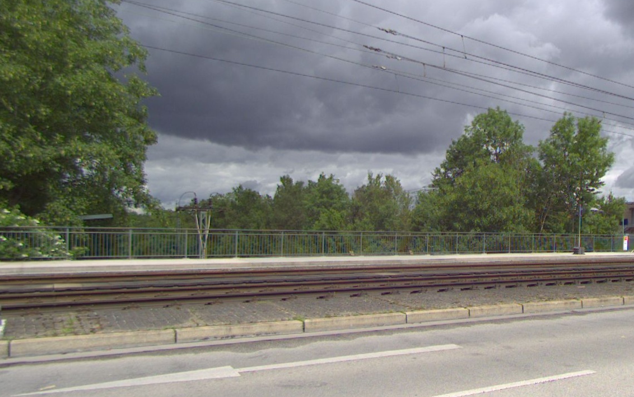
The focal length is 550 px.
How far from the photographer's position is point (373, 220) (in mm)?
52442

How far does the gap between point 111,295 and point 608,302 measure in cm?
1023

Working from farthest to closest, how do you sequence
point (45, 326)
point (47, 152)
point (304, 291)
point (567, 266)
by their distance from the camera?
point (47, 152) → point (567, 266) → point (304, 291) → point (45, 326)

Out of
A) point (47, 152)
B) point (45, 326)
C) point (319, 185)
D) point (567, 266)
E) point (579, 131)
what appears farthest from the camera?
point (319, 185)

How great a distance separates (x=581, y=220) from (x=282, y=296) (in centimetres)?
3539

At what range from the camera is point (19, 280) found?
12.8 meters

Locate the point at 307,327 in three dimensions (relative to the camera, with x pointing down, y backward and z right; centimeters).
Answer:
(187, -835, -13)

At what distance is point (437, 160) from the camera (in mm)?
50676

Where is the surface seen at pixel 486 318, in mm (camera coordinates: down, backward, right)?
(1948, -8923, 2868)

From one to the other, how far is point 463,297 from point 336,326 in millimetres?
3171

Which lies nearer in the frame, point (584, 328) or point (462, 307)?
point (584, 328)

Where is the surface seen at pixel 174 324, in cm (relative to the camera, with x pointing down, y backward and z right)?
(165, -780, -190)

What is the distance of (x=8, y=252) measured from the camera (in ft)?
69.6

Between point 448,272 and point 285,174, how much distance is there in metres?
67.1

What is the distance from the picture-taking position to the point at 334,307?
30.2 feet

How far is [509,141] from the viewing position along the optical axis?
142 ft

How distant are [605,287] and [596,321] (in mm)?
4133

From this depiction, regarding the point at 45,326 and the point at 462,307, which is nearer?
the point at 45,326

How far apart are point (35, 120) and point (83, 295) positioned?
17.2m

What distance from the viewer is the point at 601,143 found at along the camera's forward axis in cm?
3652

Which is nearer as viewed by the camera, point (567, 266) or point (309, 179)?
point (567, 266)

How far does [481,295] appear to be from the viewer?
10.7 meters

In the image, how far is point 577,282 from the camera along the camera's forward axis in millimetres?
13046
